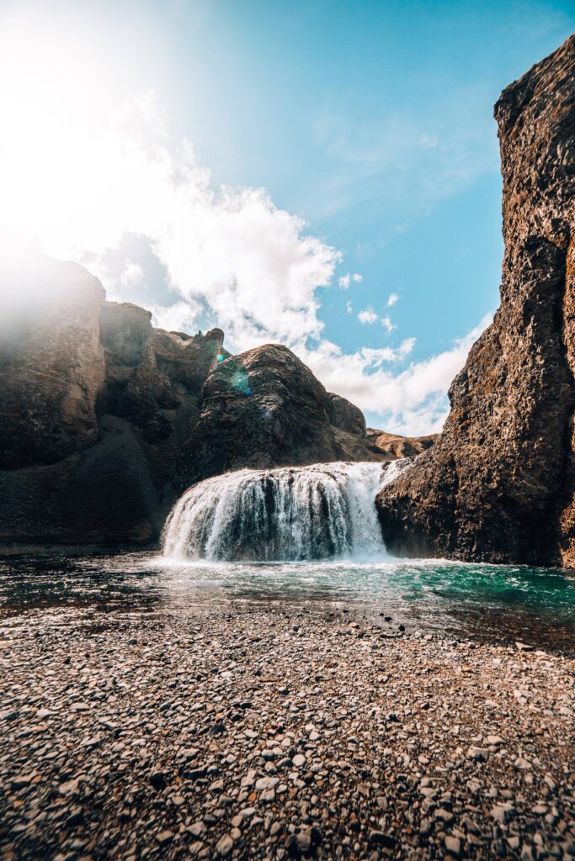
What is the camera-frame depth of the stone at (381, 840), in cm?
263.2
